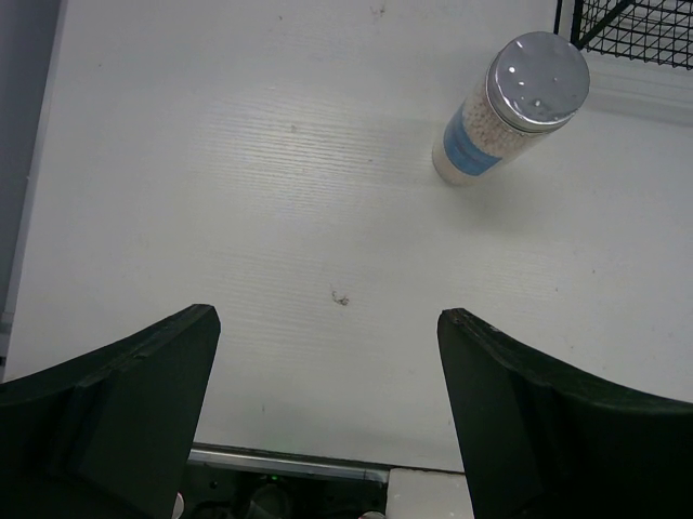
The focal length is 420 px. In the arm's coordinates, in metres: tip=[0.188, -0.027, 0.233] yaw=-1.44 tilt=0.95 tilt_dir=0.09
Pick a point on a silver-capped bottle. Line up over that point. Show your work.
Silver-capped bottle: at (535, 85)
Where the gripper would land: (323, 302)
Gap right in the image ≈ 0.118 m
Gap up in the image ≈ 0.125 m
Image right, in the arm's axes = (cos(yaw), sin(yaw)) = (cos(-1.44), sin(-1.44)) = (0.130, -0.991)
Image up, in the arm's axes = (-sin(yaw), cos(yaw)) = (0.991, 0.130)
Move = gap right × image right + gap up × image up = 0.118 × (0.130, -0.991) + 0.125 × (0.991, 0.130) = (0.139, -0.101) m
Target = tip + move = (0.188, -0.027) + (0.139, -0.101) = (0.327, -0.128) m
Distance to move = √(0.139² + (-0.101)²) = 0.172 m
Lined up before moving (within 0.02 m)? 0.172 ≥ 0.02, so no
